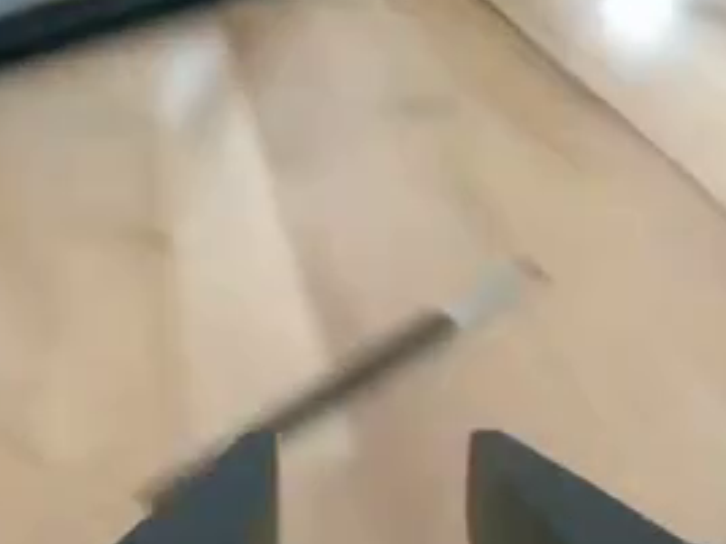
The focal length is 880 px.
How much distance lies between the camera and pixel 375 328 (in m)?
0.280

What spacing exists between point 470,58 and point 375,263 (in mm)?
160

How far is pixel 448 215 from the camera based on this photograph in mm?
325

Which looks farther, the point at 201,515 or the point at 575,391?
the point at 575,391

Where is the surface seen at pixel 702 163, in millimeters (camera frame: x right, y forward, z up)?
(118, 319, 37)

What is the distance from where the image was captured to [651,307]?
26.5cm

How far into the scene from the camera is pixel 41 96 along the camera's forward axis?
0.511 meters

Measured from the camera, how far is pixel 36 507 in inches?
9.65

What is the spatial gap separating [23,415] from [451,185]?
0.176 metres

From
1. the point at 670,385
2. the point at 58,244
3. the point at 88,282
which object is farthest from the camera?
the point at 58,244

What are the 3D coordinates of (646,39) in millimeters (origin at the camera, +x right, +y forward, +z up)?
(125, 407, 103)

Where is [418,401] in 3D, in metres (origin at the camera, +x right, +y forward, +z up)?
(0.015, 0.251, -0.037)

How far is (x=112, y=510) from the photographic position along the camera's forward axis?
0.239 m

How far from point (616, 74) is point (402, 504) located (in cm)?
23.6

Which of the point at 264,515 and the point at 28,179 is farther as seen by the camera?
the point at 28,179

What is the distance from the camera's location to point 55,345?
1.009ft

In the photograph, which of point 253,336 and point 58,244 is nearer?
point 253,336

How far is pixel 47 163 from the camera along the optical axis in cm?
43.3

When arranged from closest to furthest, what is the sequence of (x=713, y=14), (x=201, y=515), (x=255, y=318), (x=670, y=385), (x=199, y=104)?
(x=201, y=515)
(x=670, y=385)
(x=255, y=318)
(x=713, y=14)
(x=199, y=104)

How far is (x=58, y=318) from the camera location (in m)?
0.322

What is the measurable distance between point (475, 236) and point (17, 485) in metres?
0.172

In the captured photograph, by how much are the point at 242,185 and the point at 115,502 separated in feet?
0.549

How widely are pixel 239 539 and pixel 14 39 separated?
1.828 feet
